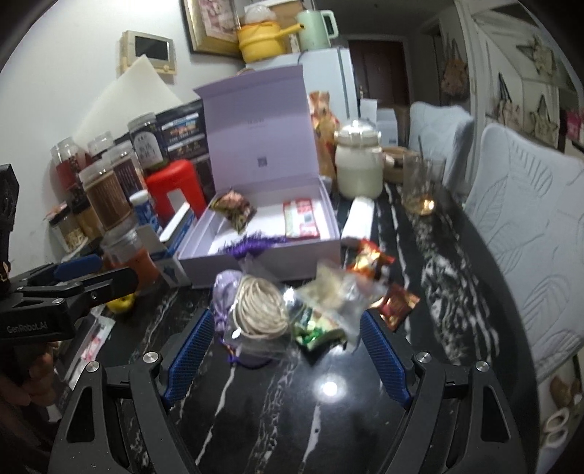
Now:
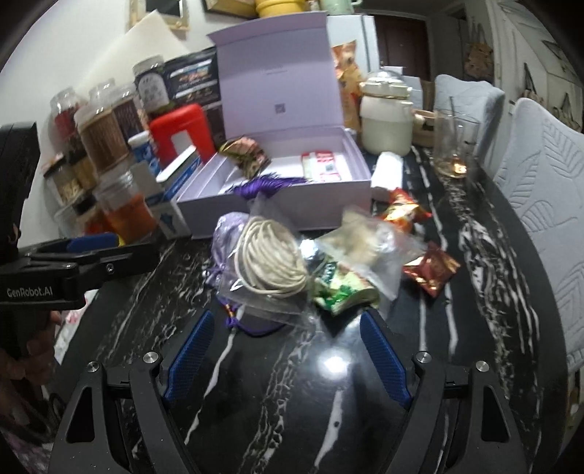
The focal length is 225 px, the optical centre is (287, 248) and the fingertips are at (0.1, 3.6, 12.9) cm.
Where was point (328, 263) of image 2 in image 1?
[305, 309]
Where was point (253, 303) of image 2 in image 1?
[248, 345]
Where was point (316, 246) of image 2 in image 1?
[296, 296]
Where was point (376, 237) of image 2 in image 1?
[342, 288]
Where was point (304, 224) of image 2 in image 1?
[286, 275]
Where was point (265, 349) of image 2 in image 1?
[260, 378]
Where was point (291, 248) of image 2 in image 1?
[275, 299]
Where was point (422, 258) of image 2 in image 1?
[383, 299]
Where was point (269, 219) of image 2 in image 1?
[257, 278]
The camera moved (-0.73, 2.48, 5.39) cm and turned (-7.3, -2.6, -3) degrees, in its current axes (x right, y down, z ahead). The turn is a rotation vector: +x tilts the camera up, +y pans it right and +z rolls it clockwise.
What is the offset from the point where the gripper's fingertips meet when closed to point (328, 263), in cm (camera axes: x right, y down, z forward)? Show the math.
Same point in image 1: (305, 309)
Lens distortion: too large to triangulate
Estimated depth ≈ 19.5 cm
Right of the camera = (x - centre x) · depth / focal length = (328 - 287) · 19.5 / 225 = 3.6 cm
Down from the camera = (y - centre y) · depth / focal length = (263 - 248) · 19.5 / 225 = 1.3 cm
From the fingertips = (right, down, depth) - fingertips = (3.6, 1.3, 19.5) - (0.1, 3.6, 12.9) = (3.5, -2.3, 6.6) cm
Would the fingertips close on that exact spot? no
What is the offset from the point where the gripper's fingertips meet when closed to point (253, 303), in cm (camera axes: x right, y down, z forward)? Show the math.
Same point in image 1: (248, 345)
Lens distortion: small
Without the rotation = (248, 345) rotated by (7.3, 2.6, 3) degrees = (256, 310)
Parallax in y = 310 - 303 = 7 px, too small to triangulate
Estimated depth ≈ 13.7 cm
Right of the camera = (x - centre x) · depth / focal length = (253 - 287) · 13.7 / 225 = -2.1 cm
Down from the camera = (y - centre y) · depth / focal length = (303 - 248) · 13.7 / 225 = 3.3 cm
From the fingertips = (right, down, depth) - fingertips = (-2.1, 3.3, 13.7) - (0.1, 3.6, 12.9) = (-2.2, -0.3, 0.8) cm
Would the fingertips close on that exact spot? maybe
